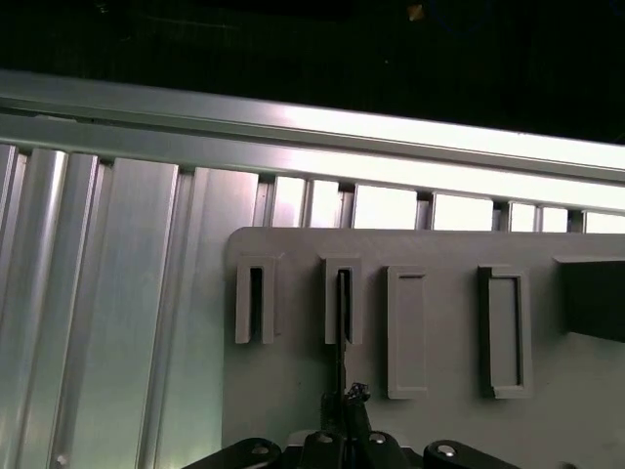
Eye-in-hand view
Prompt: If you stretched a string from the tray at pixel <294, 392> straight to point <409, 71>, how long would it be? Roughly is fine. Answer in a sentence.
Response: Going straight from the tray at pixel <294, 392> to point <409, 71> covers 1.01 m.

Prompt: Tell me the distance from the viewpoint to point <388, 255>. Roughly is fine. Answer in a sentence.
Response: The depth of point <388, 255> is 0.18 m.

Prompt: i need the depth for the tray at pixel <294, 392>
Roughly is fine. Answer in a sentence.
Response: The z-distance from the camera to the tray at pixel <294, 392> is 0.18 m.

Prompt: Is it the case that point <409, 71> lies farther from the camera than point <244, 188>? True or false?
Response: True

Prompt: Depth reading at point <184, 140>? Roughly is fine. Answer in a sentence.
Response: The camera is separated from point <184, 140> by 0.19 m.

Prompt: How far from the camera would you say point <372, 212> is? Roughly is fine. Answer in a sentence.
Response: From where the picture was taken, point <372, 212> is about 0.19 m away.

Prompt: Estimate depth: point <580, 359>. Roughly is fine. Answer in a sentence.
Response: Along the camera's viewing axis, point <580, 359> is 0.18 m out.

Prompt: How far is point <565, 454> from me, looking through this camera? Roughly is fine. Answer in a sentence.
Response: Along the camera's viewing axis, point <565, 454> is 0.18 m out.

